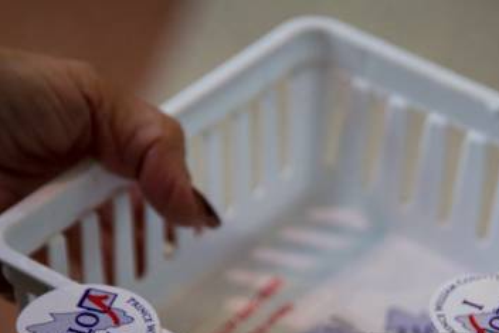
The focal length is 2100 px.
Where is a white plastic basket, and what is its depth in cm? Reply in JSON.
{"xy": [287, 210], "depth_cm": 86.7}
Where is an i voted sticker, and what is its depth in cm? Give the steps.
Location: (91, 325)
Opposite edges: (17, 318), (159, 330)
Size in the image = √((159 − 17)² + (330 − 318)²) = 143 px
True size ≈ 4.6 cm
Distance = focal length × true size / size in the image = 2100 × 4.6 / 143 = 67.6 cm
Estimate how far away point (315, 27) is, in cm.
82.4
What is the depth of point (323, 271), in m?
0.835
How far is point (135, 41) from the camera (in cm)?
100.2
